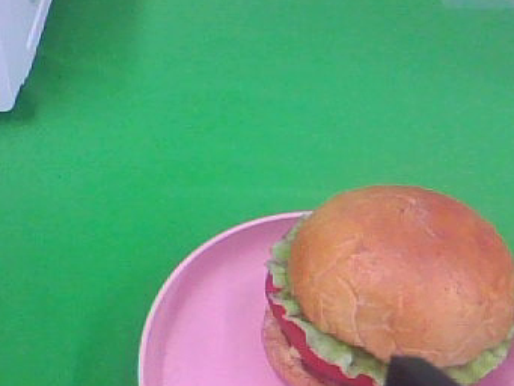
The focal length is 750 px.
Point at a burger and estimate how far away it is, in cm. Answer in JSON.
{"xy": [394, 270], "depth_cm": 35.1}
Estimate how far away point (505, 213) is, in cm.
49.6
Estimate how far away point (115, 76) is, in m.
0.584
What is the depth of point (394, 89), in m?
0.573
